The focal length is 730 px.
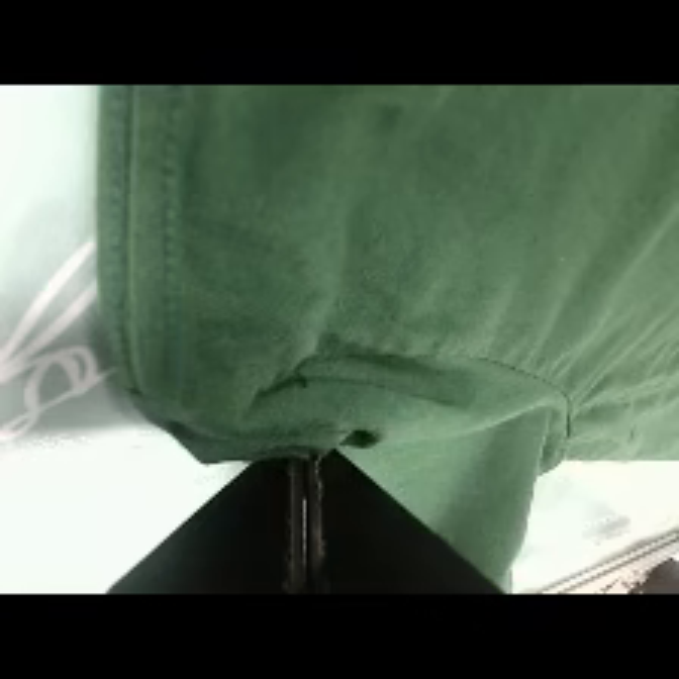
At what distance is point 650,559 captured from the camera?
0.641 meters

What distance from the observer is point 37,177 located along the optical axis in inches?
4.30

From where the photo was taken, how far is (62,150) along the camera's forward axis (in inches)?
4.30

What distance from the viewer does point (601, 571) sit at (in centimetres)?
56.5

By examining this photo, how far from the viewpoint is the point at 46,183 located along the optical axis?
0.364ft

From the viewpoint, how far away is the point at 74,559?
17.2cm

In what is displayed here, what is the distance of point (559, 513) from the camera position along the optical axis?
0.392 metres
